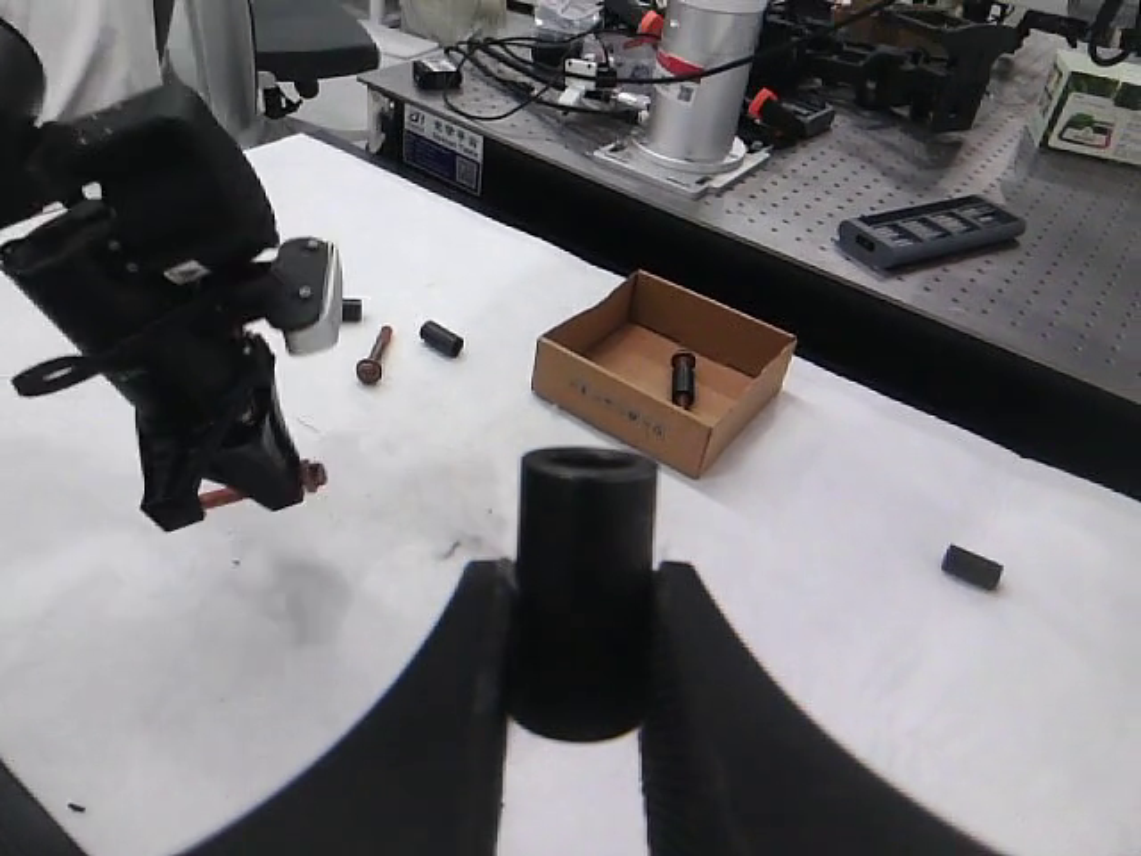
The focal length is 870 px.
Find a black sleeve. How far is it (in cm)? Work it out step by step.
Pixel: (587, 518)
Opposite edges: (516, 590), (653, 599)
Apparent size = √((653 - 516)² + (599 - 590)²) = 137 px
Physical size ≈ 1.8 cm
Distance from the camera = focal length × physical size / apparent size = 870 × 1.8 / 137 = 11.4 cm
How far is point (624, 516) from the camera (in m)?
0.11
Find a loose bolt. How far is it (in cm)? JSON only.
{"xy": [371, 362], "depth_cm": 65.5}
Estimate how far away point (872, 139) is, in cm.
102.6
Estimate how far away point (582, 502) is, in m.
0.11
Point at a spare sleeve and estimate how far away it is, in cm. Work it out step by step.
Pixel: (441, 337)
Opposite edges: (420, 326), (459, 352)
Apparent size = √((459 - 420)² + (352 - 326)²) = 47 px
Physical size ≈ 3.9 cm
Distance from the camera = focal length × physical size / apparent size = 870 × 3.9 / 47 = 72.2 cm
